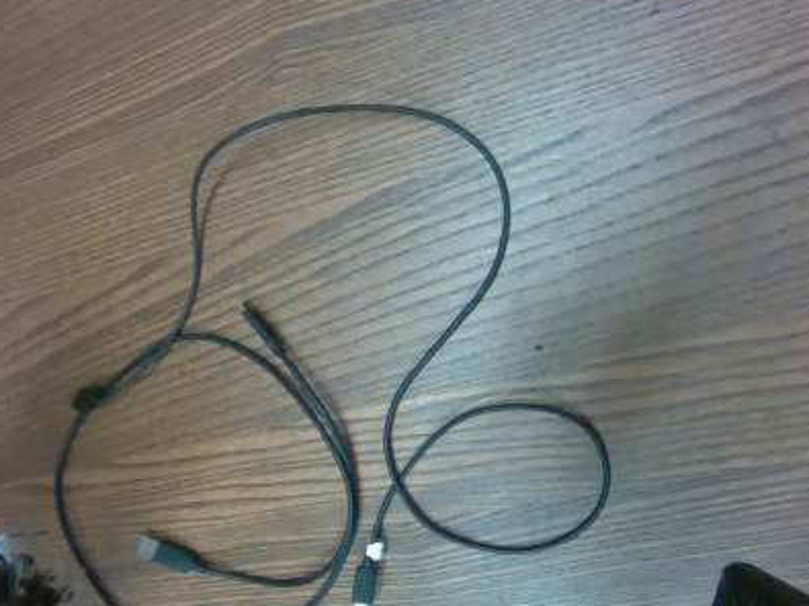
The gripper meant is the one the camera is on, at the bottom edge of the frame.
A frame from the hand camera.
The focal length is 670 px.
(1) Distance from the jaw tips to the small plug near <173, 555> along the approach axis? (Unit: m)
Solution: 0.268 m
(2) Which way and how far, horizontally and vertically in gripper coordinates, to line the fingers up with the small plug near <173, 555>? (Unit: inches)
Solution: left 5.7 in, down 9.2 in
